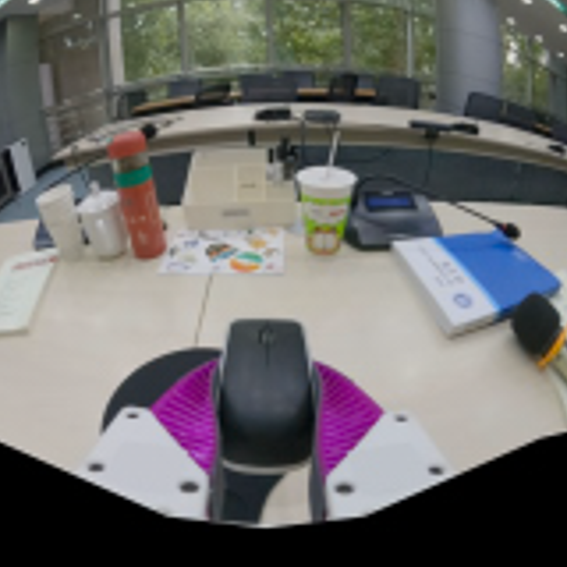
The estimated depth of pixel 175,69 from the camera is 12.8 ft.
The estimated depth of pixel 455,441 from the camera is 0.8 ft.
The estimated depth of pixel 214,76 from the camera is 13.5 ft.
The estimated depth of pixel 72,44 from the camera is 9.8 ft.
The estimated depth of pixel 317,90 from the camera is 10.2 ft.
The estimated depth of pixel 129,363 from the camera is 1.1 ft.
